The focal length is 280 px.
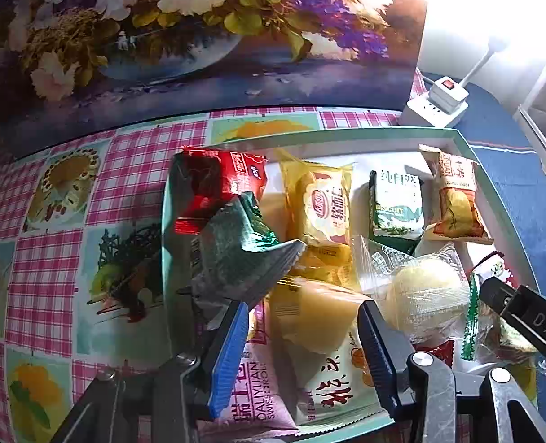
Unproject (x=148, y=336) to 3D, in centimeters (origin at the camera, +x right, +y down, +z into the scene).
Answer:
(-9.6, 8.4, 18.0)

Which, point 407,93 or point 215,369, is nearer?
point 215,369

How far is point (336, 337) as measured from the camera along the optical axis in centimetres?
14.2

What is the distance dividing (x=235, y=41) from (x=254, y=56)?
1.05 inches

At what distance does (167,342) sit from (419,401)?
0.174 m

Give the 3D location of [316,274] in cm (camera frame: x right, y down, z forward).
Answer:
(2.6, 3.2, 16.4)

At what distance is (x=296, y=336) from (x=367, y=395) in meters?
0.061

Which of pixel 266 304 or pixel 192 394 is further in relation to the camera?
pixel 266 304

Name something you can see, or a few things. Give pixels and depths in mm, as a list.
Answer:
- dark green packet (239, 256): 135 mm
- white power strip (441, 104): 254 mm
- cream roll packet (319, 314): 141 mm
- flower painting (176, 14): 207 mm
- pale green tray (491, 201): 206 mm

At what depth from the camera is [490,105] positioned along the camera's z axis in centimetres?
32.5

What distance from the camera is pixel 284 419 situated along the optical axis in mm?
125

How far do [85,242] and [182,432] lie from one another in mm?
235

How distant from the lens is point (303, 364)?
150mm

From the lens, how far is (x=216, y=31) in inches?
8.92

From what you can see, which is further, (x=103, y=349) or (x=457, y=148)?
(x=457, y=148)

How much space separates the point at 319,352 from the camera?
0.149 metres

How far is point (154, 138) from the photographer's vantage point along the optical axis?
277mm

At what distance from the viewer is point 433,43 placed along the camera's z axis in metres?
0.315
